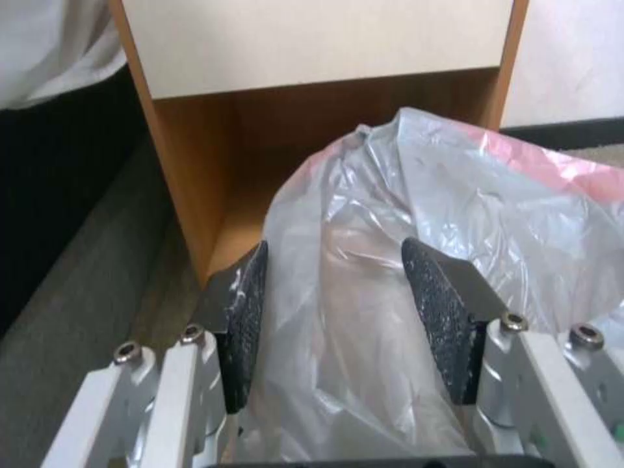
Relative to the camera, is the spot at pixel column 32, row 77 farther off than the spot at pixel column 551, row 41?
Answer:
no
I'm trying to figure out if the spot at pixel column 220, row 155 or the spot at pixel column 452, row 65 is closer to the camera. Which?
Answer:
The spot at pixel column 452, row 65 is nearer the lens.
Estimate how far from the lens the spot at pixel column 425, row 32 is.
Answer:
Roughly 30.5 cm.
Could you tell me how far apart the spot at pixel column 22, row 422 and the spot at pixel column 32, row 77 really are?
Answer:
My estimate is 24.9 cm.
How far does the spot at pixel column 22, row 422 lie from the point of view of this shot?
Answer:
The spot at pixel column 22, row 422 sits about 30.9 cm away.
